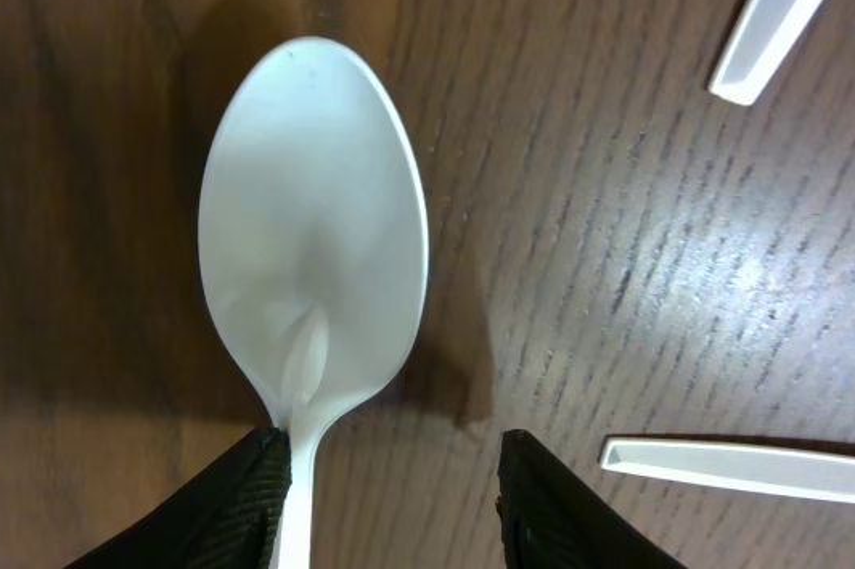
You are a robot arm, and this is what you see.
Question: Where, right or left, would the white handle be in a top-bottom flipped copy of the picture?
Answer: right

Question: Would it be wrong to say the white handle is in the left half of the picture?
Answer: yes

